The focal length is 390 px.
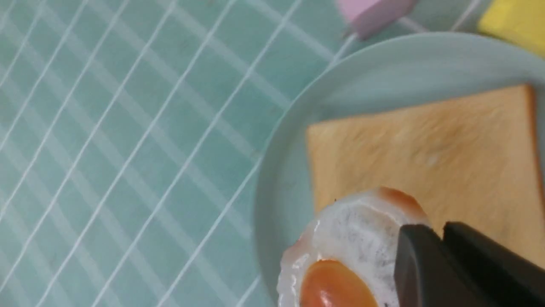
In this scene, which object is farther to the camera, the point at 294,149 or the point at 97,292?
the point at 97,292

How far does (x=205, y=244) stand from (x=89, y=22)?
0.246 meters

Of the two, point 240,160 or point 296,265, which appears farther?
point 240,160

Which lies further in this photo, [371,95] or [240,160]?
[240,160]

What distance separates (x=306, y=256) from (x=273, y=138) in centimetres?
11.2

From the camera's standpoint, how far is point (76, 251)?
0.340m

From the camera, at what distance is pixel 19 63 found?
1.349 feet

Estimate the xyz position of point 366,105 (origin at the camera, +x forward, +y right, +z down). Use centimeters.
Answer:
(23.8, 5.3, -3.4)

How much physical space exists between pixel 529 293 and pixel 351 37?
20.4 centimetres

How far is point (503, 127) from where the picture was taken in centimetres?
19.0

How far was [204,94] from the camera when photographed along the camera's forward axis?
0.301 meters

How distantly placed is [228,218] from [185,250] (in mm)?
44

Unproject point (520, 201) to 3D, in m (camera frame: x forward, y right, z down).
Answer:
(0.183, 0.113, 0.020)

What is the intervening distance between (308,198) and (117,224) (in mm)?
173

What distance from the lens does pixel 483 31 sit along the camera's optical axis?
19.5cm

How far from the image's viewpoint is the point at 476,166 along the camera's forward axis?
0.633 feet

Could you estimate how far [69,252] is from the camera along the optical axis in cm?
34.5

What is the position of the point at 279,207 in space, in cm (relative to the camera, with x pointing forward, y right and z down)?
(25.2, -0.1, 3.1)

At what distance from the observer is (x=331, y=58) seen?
0.259 m

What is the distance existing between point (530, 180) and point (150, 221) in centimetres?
25.8

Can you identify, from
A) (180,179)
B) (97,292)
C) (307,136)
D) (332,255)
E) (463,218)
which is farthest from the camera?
(97,292)

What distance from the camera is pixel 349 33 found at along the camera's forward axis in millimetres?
254

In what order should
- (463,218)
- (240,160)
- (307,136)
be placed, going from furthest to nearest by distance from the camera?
(240,160)
(307,136)
(463,218)
